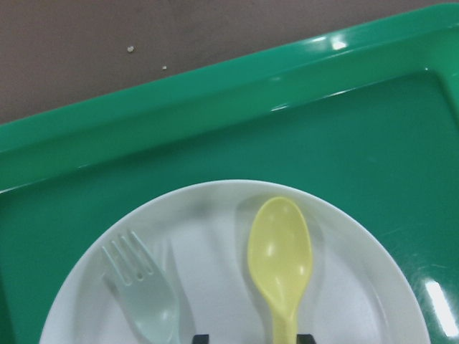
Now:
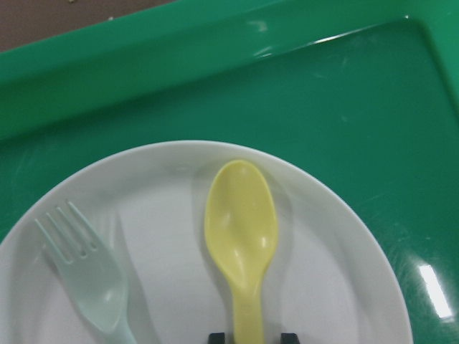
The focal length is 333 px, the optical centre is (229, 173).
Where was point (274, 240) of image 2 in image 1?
[309, 268]
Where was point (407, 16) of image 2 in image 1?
[426, 69]
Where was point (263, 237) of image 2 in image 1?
[301, 266]
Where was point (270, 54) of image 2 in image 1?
[304, 100]
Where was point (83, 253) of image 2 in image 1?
[140, 276]
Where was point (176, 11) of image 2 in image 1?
[228, 69]
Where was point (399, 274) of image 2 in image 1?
[418, 300]
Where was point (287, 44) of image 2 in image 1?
[319, 92]
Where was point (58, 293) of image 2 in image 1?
[117, 311]
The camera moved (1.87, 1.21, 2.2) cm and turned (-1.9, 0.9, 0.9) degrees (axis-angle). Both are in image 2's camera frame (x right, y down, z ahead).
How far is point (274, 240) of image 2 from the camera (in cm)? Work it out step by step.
In image 1: (309, 268)
Lens distortion: small
Corrected for the turn = (309, 268) rotated by (1.9, -0.9, -0.9) degrees = (304, 255)
Shift in x = 304 − 274 = 30 px
Pixels from centre = 304 − 229 = 75 px
Depth = (focal length × move right − pixels from centre × move ahead) / shift = (333 × 1.87 − 75 × 2.2) / 30 = (622.71 − 165) / 30 = 457.71 / 30 = 15.3 cm
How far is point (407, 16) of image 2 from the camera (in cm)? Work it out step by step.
In image 1: (426, 69)
Lens distortion: small
Corrected for the turn = (426, 69) rotated by (1.9, -0.9, -0.9) degrees = (419, 55)
Shift in y = 55 − 16 = 39 px
Pixels from centre = 55 − 173 = -118 px
Depth = (focal length × move down − pixels from centre × move ahead) / shift = (333 × 1.21 − (-118) × 2.2) / 39 = (402.93 − (-259.6)) / 39 = 662.53 / 39 = 17.0 cm
